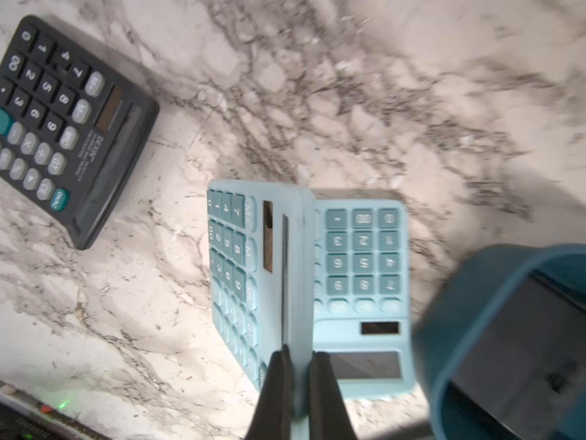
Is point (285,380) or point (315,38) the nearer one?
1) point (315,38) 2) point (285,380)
2

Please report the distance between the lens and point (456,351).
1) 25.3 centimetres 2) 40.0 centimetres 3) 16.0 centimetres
3

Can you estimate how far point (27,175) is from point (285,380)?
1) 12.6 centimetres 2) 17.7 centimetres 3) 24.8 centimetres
3

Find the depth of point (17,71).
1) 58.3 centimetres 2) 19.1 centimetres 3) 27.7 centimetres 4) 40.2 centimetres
2

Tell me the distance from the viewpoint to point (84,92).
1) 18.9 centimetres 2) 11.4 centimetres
1

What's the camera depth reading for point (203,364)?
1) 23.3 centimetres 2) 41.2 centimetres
1

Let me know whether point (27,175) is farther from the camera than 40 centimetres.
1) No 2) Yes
1

